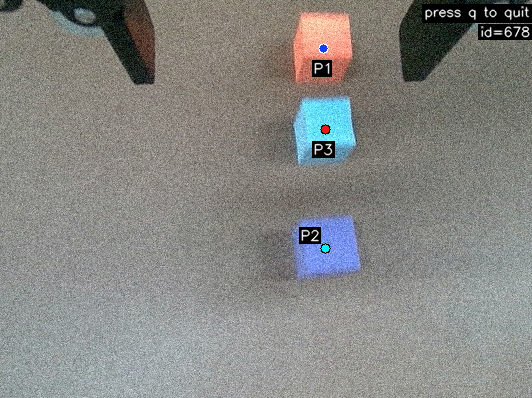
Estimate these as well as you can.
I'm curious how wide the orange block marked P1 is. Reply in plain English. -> It measures about 7.8 centimetres.
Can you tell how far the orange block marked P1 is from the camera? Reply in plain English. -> 52.3 centimetres.
